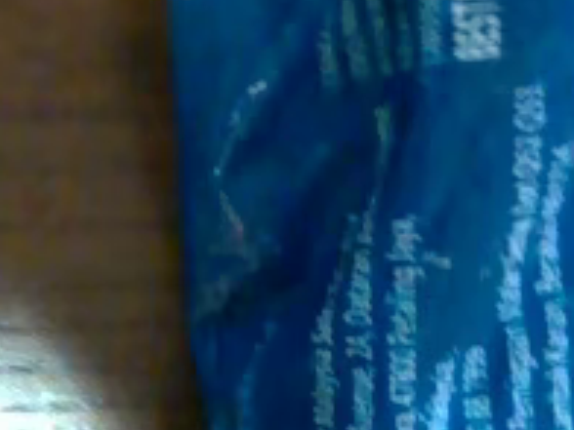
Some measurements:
The camera depth at the spot at pixel (370, 299) is 6.9 centimetres.
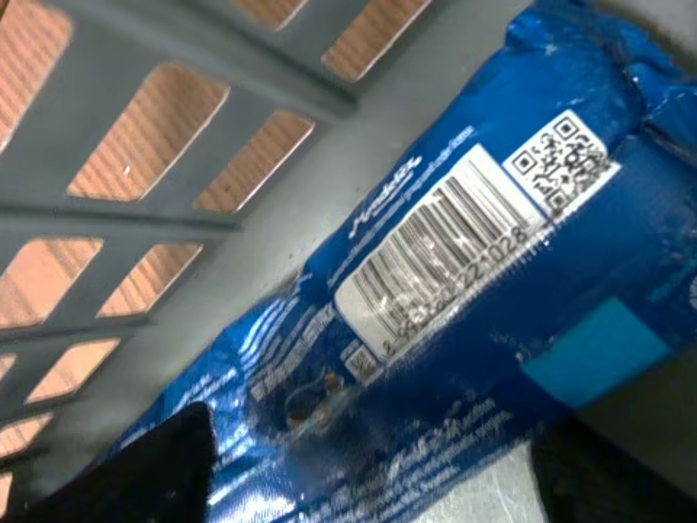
The camera depth at the spot at pixel (593, 159) is 6.4 centimetres.
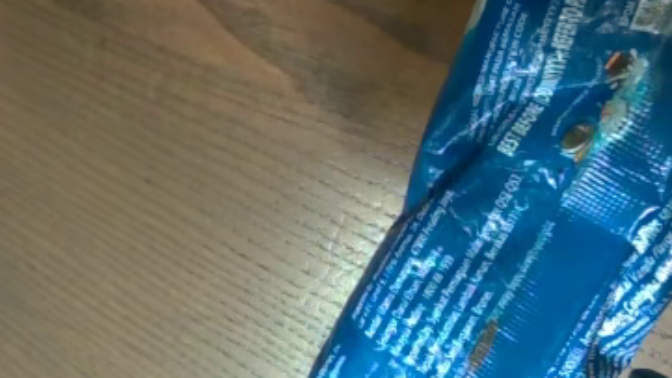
The camera depth at the spot at pixel (339, 267) is 15.3 centimetres.
